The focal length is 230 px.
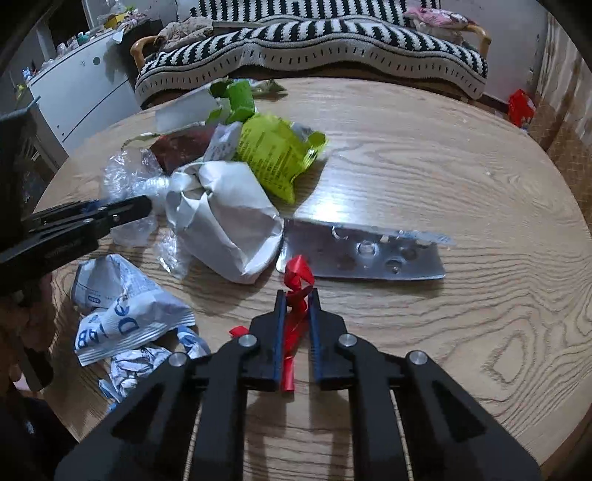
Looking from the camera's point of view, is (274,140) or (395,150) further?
(395,150)

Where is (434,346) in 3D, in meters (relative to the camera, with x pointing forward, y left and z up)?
(0.109, -0.084, -0.064)

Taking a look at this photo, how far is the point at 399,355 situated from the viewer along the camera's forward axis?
0.110 metres

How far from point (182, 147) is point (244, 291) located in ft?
0.436

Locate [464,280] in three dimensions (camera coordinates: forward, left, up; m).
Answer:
(0.126, -0.118, -0.027)

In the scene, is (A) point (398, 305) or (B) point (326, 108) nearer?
(A) point (398, 305)

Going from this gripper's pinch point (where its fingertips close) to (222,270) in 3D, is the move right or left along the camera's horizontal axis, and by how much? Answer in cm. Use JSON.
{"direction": "left", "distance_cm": 4.5}

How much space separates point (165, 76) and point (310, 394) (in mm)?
1150

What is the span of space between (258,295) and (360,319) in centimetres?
6.4

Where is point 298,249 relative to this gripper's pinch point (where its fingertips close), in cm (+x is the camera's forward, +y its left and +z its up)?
(1.8, 0.0, 3.1)

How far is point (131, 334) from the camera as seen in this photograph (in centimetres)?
9.5

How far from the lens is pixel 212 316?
132mm

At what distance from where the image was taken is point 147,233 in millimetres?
165

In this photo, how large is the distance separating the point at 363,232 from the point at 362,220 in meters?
0.016

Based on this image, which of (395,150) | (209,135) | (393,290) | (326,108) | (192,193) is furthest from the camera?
(326,108)

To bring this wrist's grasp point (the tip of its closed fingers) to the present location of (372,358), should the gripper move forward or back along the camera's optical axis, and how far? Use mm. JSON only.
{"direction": "back", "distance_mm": 63}

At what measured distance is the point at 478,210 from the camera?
0.153m

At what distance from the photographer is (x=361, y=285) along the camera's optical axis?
0.442ft

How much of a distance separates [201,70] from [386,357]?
104.7 cm

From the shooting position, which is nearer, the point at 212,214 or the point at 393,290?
the point at 212,214

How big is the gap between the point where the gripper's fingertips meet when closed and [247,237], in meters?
0.049

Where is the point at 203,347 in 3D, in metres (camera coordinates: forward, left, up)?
(0.115, 0.055, -0.062)

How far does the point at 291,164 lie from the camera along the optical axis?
155mm

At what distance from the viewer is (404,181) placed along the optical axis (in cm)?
17.3

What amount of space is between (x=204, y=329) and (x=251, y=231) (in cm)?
6.9

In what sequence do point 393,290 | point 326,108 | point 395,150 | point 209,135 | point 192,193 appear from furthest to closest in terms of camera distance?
1. point 326,108
2. point 395,150
3. point 209,135
4. point 393,290
5. point 192,193

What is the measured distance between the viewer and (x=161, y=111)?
0.158 metres
